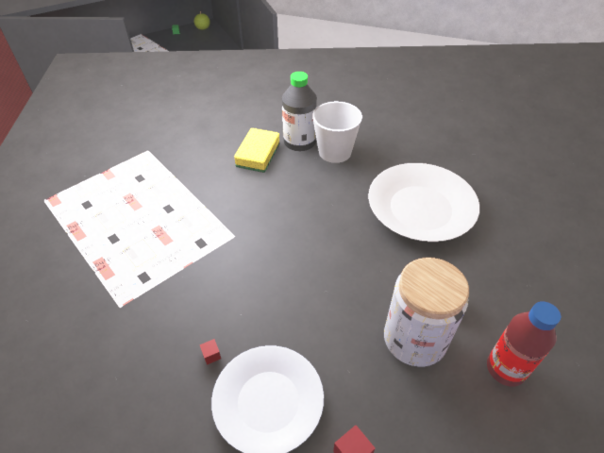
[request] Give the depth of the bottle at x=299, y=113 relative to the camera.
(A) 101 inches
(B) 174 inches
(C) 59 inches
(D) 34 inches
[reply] (D) 34 inches
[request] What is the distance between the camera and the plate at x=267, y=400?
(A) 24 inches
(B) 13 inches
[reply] (A) 24 inches
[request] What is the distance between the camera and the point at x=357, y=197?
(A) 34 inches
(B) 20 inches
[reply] (A) 34 inches
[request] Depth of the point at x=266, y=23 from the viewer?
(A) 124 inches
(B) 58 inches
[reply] (B) 58 inches
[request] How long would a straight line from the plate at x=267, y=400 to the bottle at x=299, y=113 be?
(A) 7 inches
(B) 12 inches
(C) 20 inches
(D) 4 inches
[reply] (C) 20 inches
